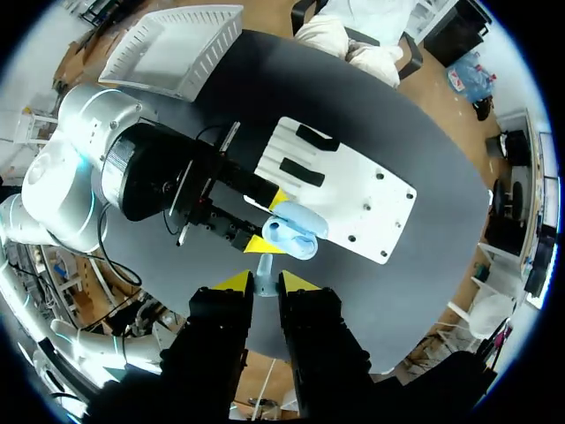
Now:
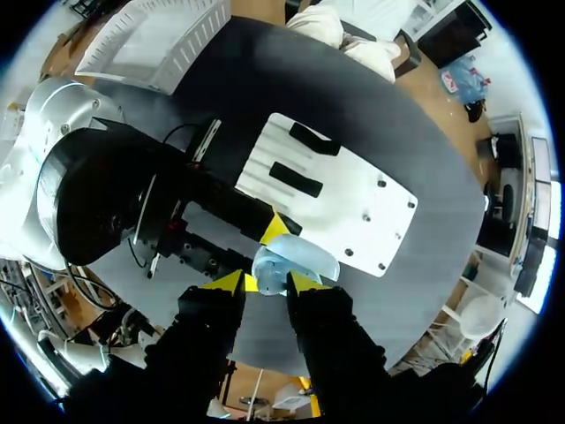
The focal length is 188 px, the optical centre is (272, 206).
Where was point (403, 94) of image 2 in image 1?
[399, 95]
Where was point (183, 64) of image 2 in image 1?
[202, 74]
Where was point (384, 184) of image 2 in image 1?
[382, 176]
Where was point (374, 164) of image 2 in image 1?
[372, 159]
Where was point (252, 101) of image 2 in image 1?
[264, 106]
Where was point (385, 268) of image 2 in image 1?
[387, 255]
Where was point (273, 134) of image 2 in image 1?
[282, 135]
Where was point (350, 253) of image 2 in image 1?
[353, 239]
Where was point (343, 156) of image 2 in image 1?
[343, 152]
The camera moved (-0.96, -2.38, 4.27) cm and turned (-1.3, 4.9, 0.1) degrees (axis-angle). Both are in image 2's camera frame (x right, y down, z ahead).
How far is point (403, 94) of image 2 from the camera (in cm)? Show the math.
In image 1: (399, 95)
Lens distortion: too large to triangulate
Depth ≈ 24.8 cm
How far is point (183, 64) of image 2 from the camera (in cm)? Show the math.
In image 1: (202, 74)
Lens distortion: too large to triangulate
Depth ≈ 21.4 cm
